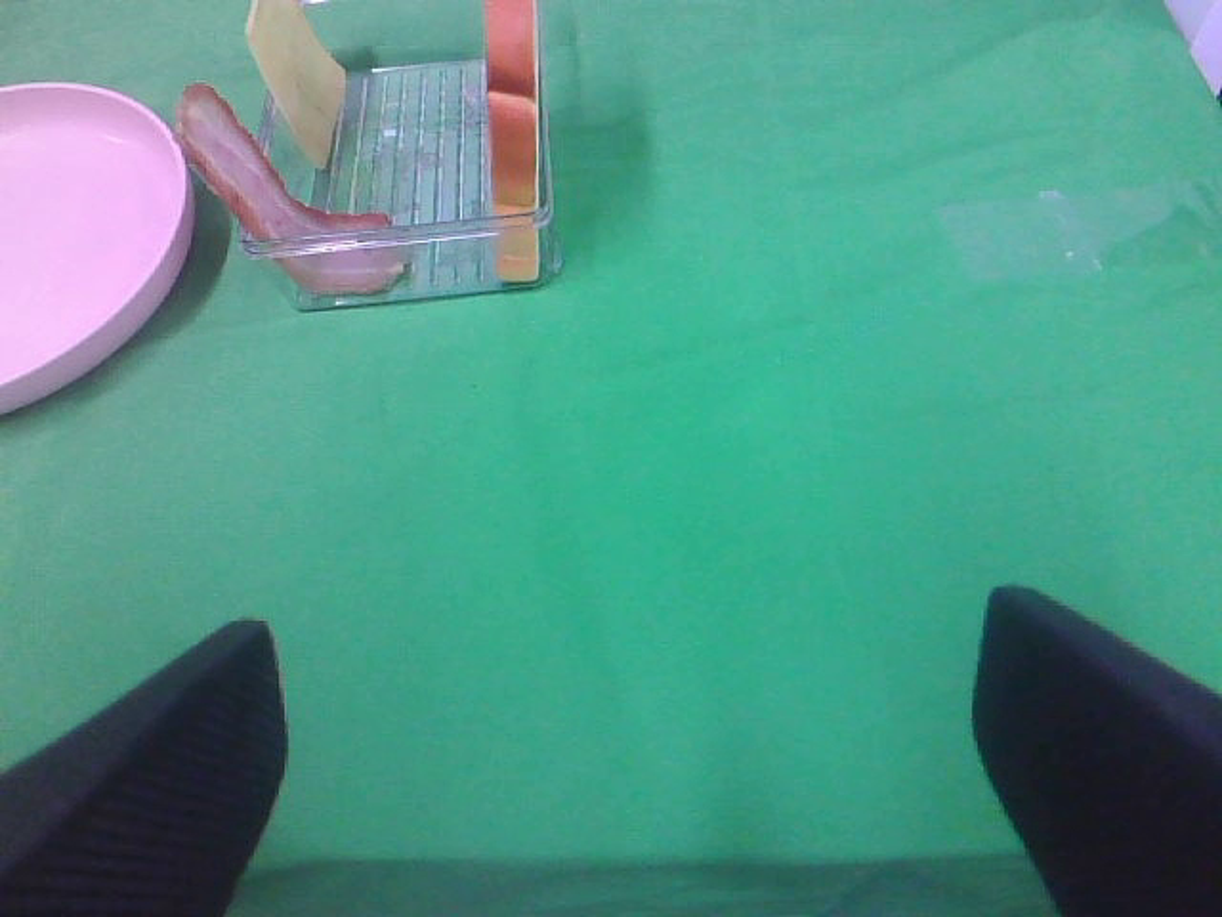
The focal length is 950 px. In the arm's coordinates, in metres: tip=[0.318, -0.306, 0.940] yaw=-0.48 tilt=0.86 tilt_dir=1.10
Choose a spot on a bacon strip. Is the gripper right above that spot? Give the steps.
Bacon strip: pixel (214, 138)
Where the gripper would land: (603, 834)
Offset right in the image ≈ -0.155 m
Offset up in the image ≈ 0.254 m
Image right, in the arm's axes = (cos(yaw), sin(yaw)) = (cos(-0.48), sin(-0.48)) = (0.887, -0.462)
Image up, in the arm's axes = (-sin(yaw), cos(yaw)) = (0.462, 0.887)
Move = offset right × image right + offset up × image up = -0.155 × (0.887, -0.462) + 0.254 × (0.462, 0.887) = (-0.020, 0.297) m
New position = tip + move = (0.318, -0.306) + (-0.020, 0.297) = (0.298, -0.009) m
Distance to move = √((-0.020)² + 0.297²) = 0.298 m
Lined up (within 0.02 m)? 0.298 ≥ 0.02, so no
